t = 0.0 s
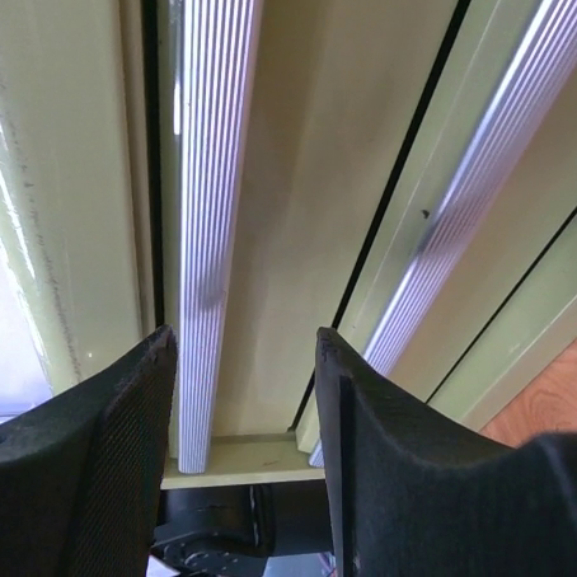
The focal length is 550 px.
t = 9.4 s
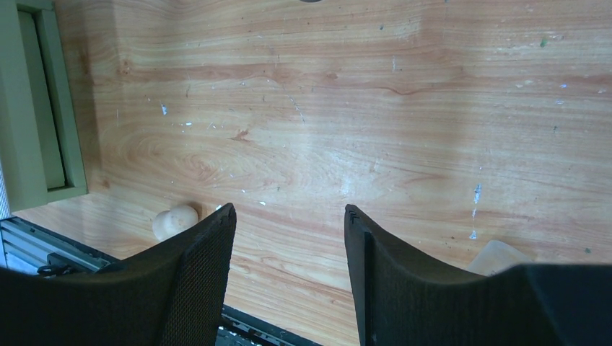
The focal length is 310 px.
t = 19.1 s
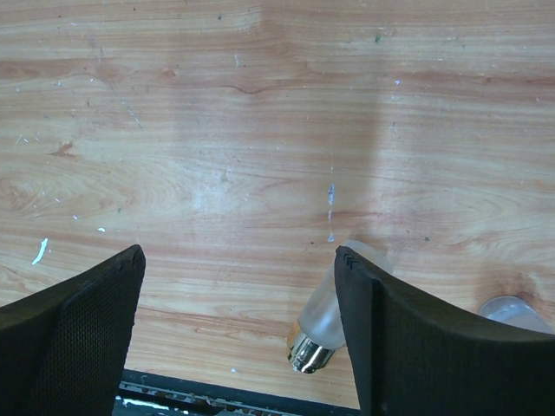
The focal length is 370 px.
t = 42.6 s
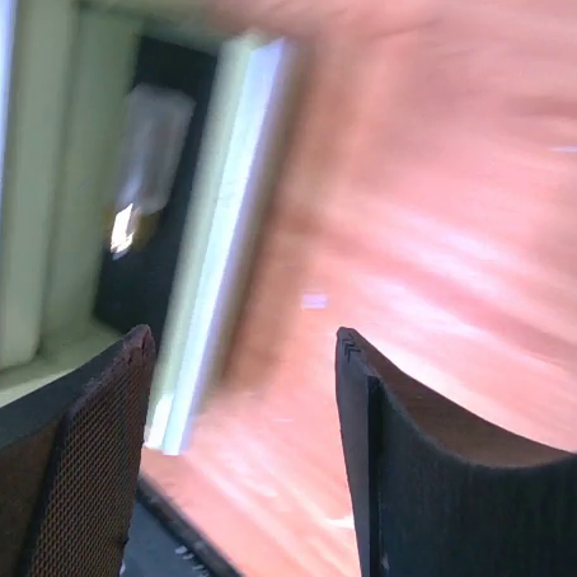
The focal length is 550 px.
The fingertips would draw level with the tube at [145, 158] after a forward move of 21.3 cm.
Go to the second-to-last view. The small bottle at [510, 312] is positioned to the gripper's right.
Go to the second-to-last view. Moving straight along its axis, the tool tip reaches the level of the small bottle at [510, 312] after 2.2 cm.
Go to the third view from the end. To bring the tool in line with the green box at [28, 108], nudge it left.
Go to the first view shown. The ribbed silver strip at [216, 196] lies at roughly 11.3 cm from the camera.
